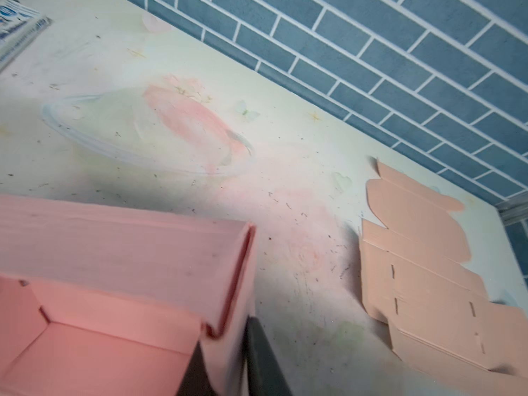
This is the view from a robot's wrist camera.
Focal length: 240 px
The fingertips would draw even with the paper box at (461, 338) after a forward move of 14 centimeters.
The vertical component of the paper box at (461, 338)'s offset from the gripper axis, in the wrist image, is 22 centimeters down.
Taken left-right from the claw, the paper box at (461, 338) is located 32 centimeters right.
